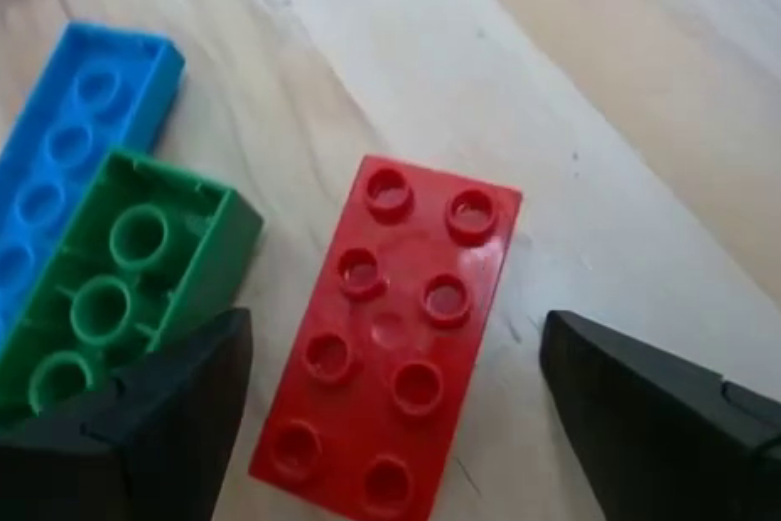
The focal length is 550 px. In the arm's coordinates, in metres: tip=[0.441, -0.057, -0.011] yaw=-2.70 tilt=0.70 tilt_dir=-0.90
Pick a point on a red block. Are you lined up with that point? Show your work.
Red block: at (392, 346)
Spot straight below the gripper: (402, 331)
Error right in the image ≈ 0.001 m
Error up in the image ≈ -0.005 m
Image right, in the arm's axes = (cos(yaw), sin(yaw)) = (cos(-2.70), sin(-2.70)) = (-0.904, -0.427)
Image up, in the arm's axes = (-sin(yaw), cos(yaw)) = (0.427, -0.904)
Move = error right × image right + error up × image up = 0.001 × (-0.904, -0.427) + (-0.005) × (0.427, -0.904) = (-0.003, 0.004) m
Target = tip + move = (0.441, -0.057) + (-0.003, 0.004) = (0.438, -0.053) m
Distance to move = √((-0.003)² + 0.004²) = 0.005 m
Lined up (within 0.02 m)? 0.005 < 0.02, so yes
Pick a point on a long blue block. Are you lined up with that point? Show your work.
Long blue block: at (37, 211)
Spot straight below the gripper: (402, 331)
Error right in the image ≈ -0.075 m
Error up in the image ≈ 0.026 m
Image right, in the arm's axes = (cos(yaw), sin(yaw)) = (cos(-2.70), sin(-2.70)) = (-0.904, -0.427)
Image up, in the arm's axes = (-sin(yaw), cos(yaw)) = (0.427, -0.904)
Move = error right × image right + error up × image up = -0.075 × (-0.904, -0.427) + 0.026 × (0.427, -0.904) = (0.079, 0.009) m
Target = tip + move = (0.441, -0.057) + (0.079, 0.009) = (0.520, -0.048) m
Distance to move = √(0.079² + 0.009²) = 0.080 m
Lined up (within 0.02 m)? 0.080 ≥ 0.02, so no
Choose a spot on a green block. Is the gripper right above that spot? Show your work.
Green block: at (115, 294)
Spot straight below the gripper: (402, 331)
Error right in the image ≈ -0.050 m
Error up in the image ≈ 0.005 m
Image right, in the arm's axes = (cos(yaw), sin(yaw)) = (cos(-2.70), sin(-2.70)) = (-0.904, -0.427)
Image up, in the arm's axes = (-sin(yaw), cos(yaw)) = (0.427, -0.904)
Move = error right × image right + error up × image up = -0.050 × (-0.904, -0.427) + 0.005 × (0.427, -0.904) = (0.047, 0.017) m
Target = tip + move = (0.441, -0.057) + (0.047, 0.017) = (0.488, -0.040) m
Distance to move = √(0.047² + 0.017²) = 0.050 m
Lined up (within 0.02 m)? 0.050 ≥ 0.02, so no
